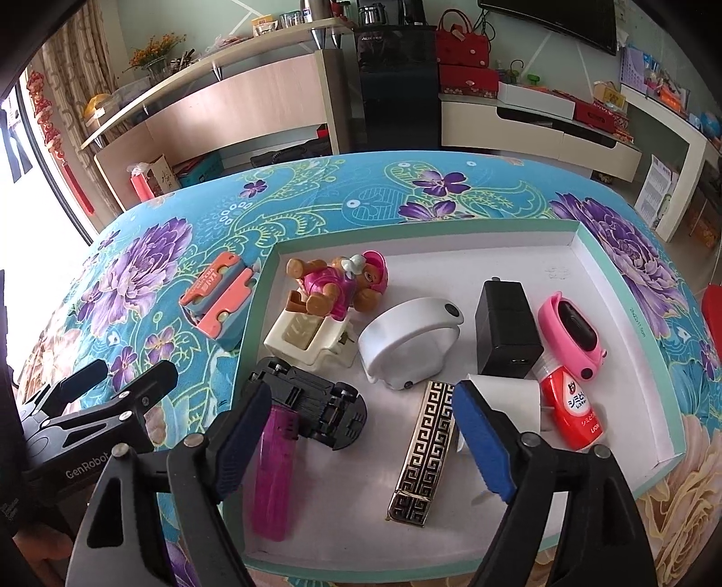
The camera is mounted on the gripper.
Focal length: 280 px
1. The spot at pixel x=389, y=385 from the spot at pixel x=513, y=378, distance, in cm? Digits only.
8
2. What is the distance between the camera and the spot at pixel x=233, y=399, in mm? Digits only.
143
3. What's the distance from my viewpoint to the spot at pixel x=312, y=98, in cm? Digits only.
104
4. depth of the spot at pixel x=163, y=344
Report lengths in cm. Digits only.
21
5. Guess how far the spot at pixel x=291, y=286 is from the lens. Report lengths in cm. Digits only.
23
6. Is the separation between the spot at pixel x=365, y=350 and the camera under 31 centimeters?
Yes.
